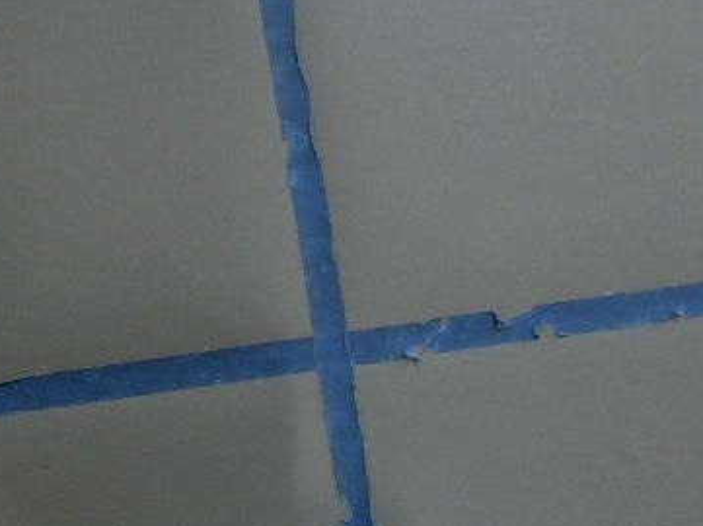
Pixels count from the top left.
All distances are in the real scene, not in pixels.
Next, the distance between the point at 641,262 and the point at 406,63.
Somewhere around 8.8 centimetres.
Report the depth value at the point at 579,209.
Approximately 26.4 centimetres.
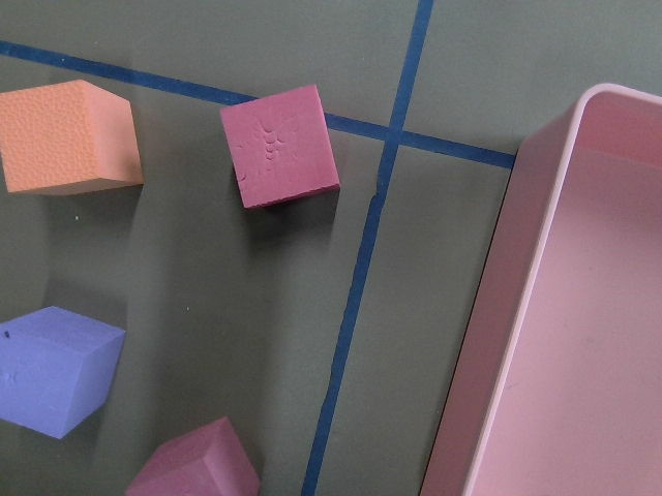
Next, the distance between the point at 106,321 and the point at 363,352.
Somewhere around 19.4 centimetres.
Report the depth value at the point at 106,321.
Approximately 35.9 centimetres.
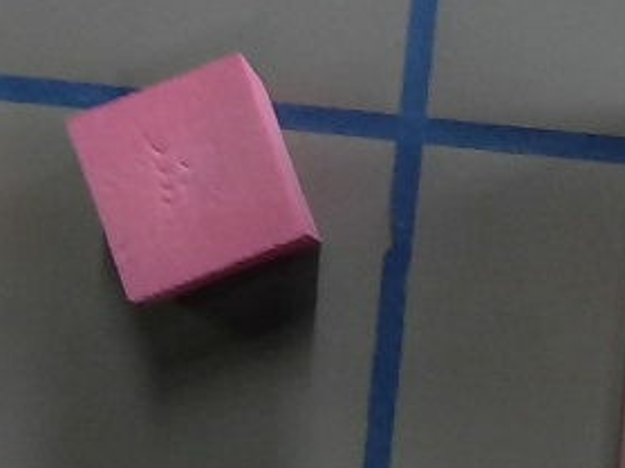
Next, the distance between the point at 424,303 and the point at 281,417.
Somewhere around 6.6 centimetres.
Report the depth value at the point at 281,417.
Approximately 37.6 centimetres.
